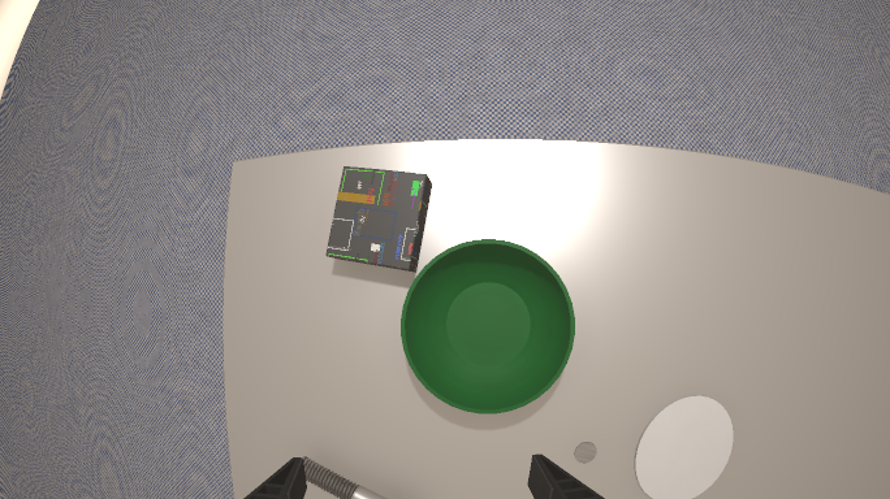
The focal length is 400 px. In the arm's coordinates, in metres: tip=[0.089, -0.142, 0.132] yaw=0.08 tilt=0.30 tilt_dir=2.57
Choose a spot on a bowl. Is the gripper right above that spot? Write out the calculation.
Bowl: pixel (487, 326)
Going straight down, the gripper lands at: (453, 400)
Gap right in the image ≈ 0.026 m
Gap up in the image ≈ 0.059 m
Image right, in the arm's axes = (cos(yaw), sin(yaw)) = (cos(0.08), sin(0.08)) = (0.997, 0.080)
Image up, in the arm's axes = (-sin(yaw), cos(yaw)) = (-0.080, 0.997)
Move = gap right * image right + gap up * image up = 0.026 * (0.997, 0.080) + 0.059 * (-0.080, 0.997) = (0.021, 0.061) m
Goal = tip + move = (0.089, -0.142) + (0.021, 0.061) = (0.110, -0.081) m
Distance to move = sqrt(0.021^2 + 0.061^2) = 0.065 m
Lined up (within 0.02 m)? 0.065 >= 0.02, so no
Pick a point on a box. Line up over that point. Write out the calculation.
Box: pixel (380, 217)
Going straight down, the gripper lands at: (453, 400)
Gap right in the image ≈ -0.052 m
Gap up in the image ≈ 0.142 m
Image right, in the arm's axes = (cos(yaw), sin(yaw)) = (cos(0.08), sin(0.08)) = (0.997, 0.080)
Image up, in the arm's axes = (-sin(yaw), cos(yaw)) = (-0.080, 0.997)
Move = gap right * image right + gap up * image up = -0.052 * (0.997, 0.080) + 0.142 * (-0.080, 0.997) = (-0.063, 0.137) m
Goal = tip + move = (0.089, -0.142) + (-0.063, 0.137) = (0.026, -0.005) m
Distance to move = sqrt((-0.063)^2 + 0.137^2) = 0.151 m
Lined up already (within 0.02 m)? 0.151 >= 0.02, so no
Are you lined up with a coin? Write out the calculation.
Coin: pixel (586, 452)
Going straight down, the gripper lands at: (453, 400)
Gap right in the image ≈ 0.112 m
Gap up in the image ≈ -0.044 m
Image right, in the arm's axes = (cos(yaw), sin(yaw)) = (cos(0.08), sin(0.08)) = (0.997, 0.080)
Image up, in the arm's axes = (-sin(yaw), cos(yaw)) = (-0.080, 0.997)
Move = gap right * image right + gap up * image up = 0.112 * (0.997, 0.080) + (-0.044) * (-0.080, 0.997) = (0.115, -0.035) m
Goal = tip + move = (0.089, -0.142) + (0.115, -0.035) = (0.204, -0.177) m
Distance to move = sqrt(0.115^2 + (-0.035)^2) = 0.120 m
Lined up (within 0.02 m)? 0.120 >= 0.02, so no
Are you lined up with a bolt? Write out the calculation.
Bolt: pixel (364, 498)
Going straight down, the gripper lands at: (453, 400)
Gap right in the image ≈ -0.068 m
Gap up in the image ≈ -0.086 m
Image right, in the arm's axes = (cos(yaw), sin(yaw)) = (cos(0.08), sin(0.08)) = (0.997, 0.080)
Image up, in the arm's axes = (-sin(yaw), cos(yaw)) = (-0.080, 0.997)
Move = gap right * image right + gap up * image up = -0.068 * (0.997, 0.080) + (-0.086) * (-0.080, 0.997) = (-0.061, -0.091) m
Goal = tip + move = (0.089, -0.142) + (-0.061, -0.091) = (0.028, -0.233) m
Distance to move = sqrt((-0.061)^2 + (-0.091)^2) = 0.110 m
Lined up (within 0.02 m)? 0.110 >= 0.02, so no
